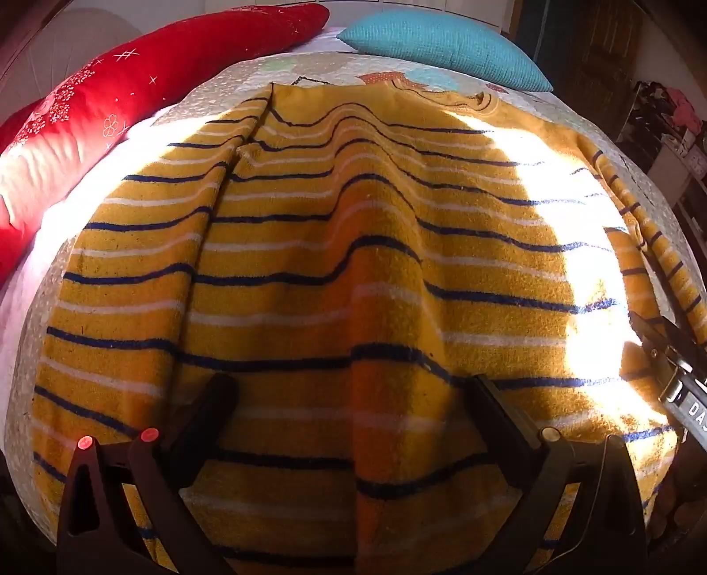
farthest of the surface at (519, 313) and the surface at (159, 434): surface at (519, 313)
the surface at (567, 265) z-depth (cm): 12.5
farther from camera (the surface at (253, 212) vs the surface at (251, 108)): surface at (251, 108)
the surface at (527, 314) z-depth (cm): 11.0
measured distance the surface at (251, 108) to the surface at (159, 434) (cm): 26.3
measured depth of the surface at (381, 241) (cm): 10.0
